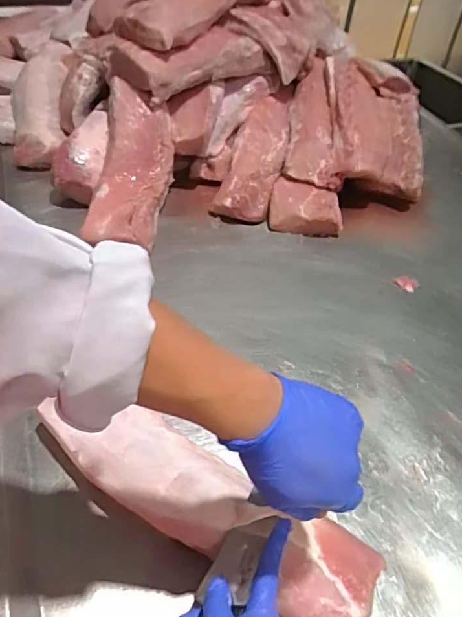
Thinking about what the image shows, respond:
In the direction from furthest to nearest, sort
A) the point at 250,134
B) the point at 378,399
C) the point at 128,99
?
the point at 250,134
the point at 128,99
the point at 378,399

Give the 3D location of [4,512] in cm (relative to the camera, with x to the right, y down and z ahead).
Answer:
(-24.5, 22.1, 50.5)

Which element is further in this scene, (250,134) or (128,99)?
(250,134)

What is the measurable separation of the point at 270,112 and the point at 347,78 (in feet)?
0.579

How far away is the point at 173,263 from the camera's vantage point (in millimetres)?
863

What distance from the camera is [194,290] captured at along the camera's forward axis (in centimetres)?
80.7

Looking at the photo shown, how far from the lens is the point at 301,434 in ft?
1.098

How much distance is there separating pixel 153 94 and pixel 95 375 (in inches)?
29.99

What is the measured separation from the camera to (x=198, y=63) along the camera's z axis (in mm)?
920

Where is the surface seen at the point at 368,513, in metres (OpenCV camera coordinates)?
(0.162, 0.242, 0.556)

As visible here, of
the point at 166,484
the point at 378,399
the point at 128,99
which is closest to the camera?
the point at 166,484

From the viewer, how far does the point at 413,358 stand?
28.85 inches

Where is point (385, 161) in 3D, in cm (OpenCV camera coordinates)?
(31.7, -30.0, 98.9)

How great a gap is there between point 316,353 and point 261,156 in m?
0.464

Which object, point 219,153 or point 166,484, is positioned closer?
point 166,484

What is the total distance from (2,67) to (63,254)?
1.254m

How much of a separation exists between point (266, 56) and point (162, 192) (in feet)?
1.286

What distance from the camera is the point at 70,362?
272 mm

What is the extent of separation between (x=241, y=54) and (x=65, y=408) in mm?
909

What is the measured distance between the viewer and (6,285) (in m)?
0.252

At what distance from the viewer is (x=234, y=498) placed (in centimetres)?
47.2

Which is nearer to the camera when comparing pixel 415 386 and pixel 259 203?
pixel 415 386

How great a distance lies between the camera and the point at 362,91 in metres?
1.049
